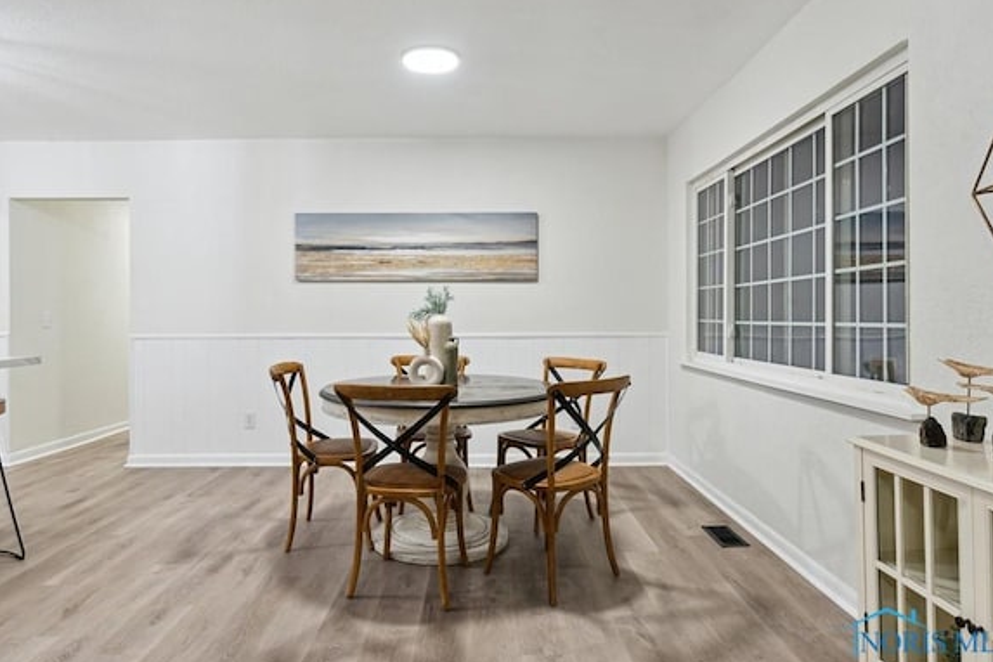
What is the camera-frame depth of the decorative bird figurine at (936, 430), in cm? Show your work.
Edges: (912, 398), (978, 398)
Real span across the line of sight: about 16.7 cm
Apparent span = 978 - 912 = 66 px
Focal length: about 590 px
Depth = focal length * real span / apparent span = 590 * 16.7 / 66 = 149.3 cm
